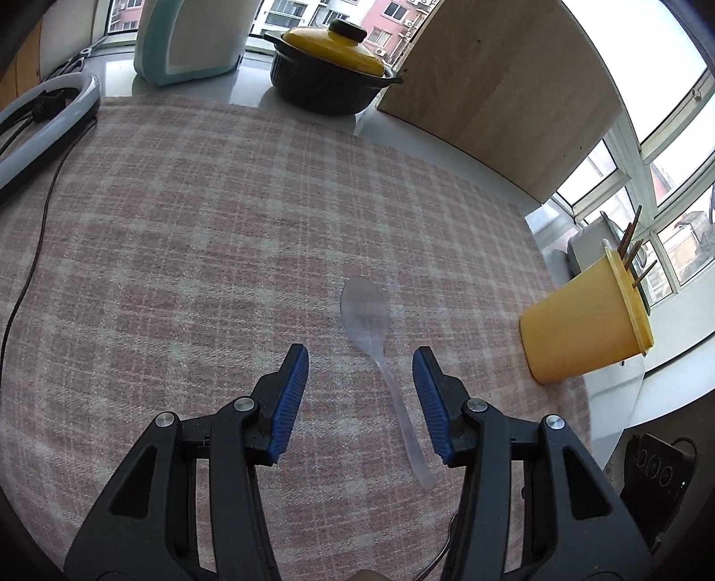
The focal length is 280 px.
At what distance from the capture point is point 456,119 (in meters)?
0.41

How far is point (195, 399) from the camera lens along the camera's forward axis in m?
0.12

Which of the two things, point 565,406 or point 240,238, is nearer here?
point 240,238

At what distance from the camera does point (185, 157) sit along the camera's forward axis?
0.592ft

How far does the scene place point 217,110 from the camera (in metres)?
0.22

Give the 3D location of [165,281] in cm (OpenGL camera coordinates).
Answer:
(-11.6, 0.1, -13.6)

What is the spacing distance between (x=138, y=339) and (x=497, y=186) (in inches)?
22.84

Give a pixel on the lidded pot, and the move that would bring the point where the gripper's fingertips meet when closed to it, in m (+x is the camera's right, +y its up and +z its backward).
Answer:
[331,67], offset (-0.029, 0.269, -0.102)

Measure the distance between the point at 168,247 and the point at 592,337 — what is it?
349 mm

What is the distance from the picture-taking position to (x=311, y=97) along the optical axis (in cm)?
27.6

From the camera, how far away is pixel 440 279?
246 millimetres

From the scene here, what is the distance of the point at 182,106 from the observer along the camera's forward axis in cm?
20.3

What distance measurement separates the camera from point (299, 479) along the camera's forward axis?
0.396 ft

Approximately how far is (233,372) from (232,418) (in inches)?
3.00

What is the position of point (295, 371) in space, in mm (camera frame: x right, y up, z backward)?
(-23, -32, -94)

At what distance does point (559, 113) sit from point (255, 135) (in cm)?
59.5

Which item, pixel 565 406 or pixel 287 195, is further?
pixel 565 406

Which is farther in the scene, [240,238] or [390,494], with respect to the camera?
[240,238]

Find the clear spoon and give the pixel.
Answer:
(380,353)
